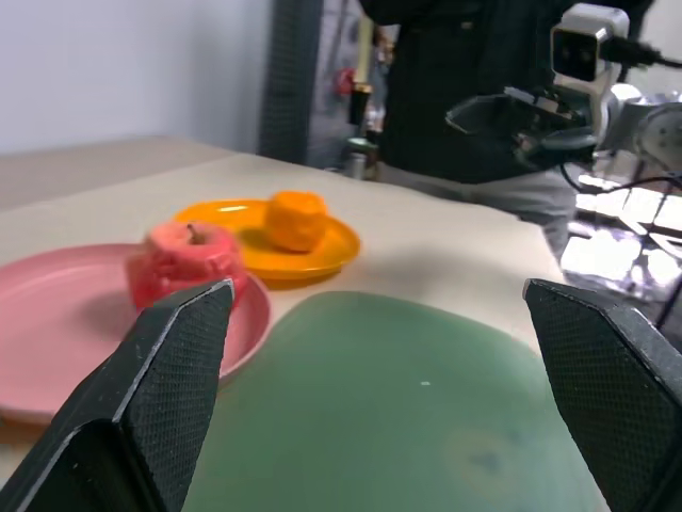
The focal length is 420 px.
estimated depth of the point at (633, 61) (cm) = 29.7
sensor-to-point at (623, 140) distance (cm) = 37.6
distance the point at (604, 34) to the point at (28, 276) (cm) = 44.6
